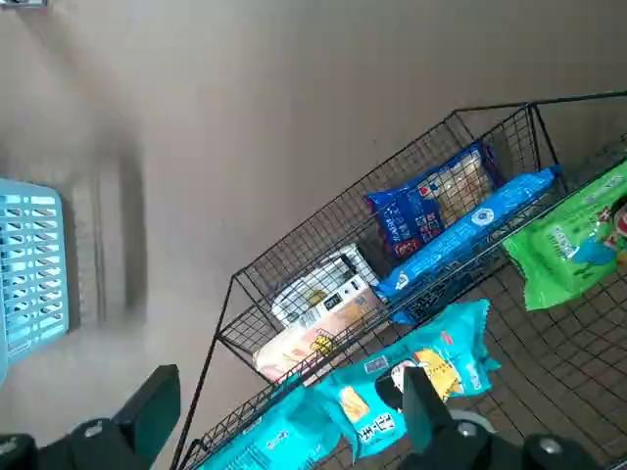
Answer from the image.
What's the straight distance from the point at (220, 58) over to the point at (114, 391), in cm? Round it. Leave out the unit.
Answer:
59
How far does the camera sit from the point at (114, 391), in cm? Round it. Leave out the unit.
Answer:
65
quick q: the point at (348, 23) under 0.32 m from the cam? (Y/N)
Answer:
N
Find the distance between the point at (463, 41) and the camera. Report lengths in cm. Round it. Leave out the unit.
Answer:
56
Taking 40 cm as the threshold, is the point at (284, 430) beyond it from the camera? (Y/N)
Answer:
N
